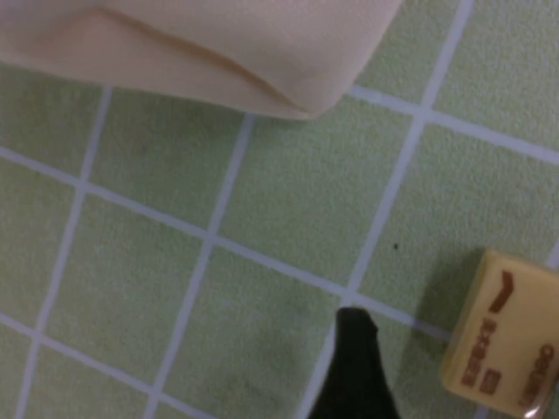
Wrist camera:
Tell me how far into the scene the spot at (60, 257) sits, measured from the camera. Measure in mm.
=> 176 millimetres
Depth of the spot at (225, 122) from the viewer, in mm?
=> 155 millimetres
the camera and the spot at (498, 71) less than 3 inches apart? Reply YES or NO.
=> NO
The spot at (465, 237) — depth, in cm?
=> 14 centimetres
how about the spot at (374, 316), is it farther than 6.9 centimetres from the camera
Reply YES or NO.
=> YES
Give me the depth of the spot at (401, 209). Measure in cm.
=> 15 centimetres
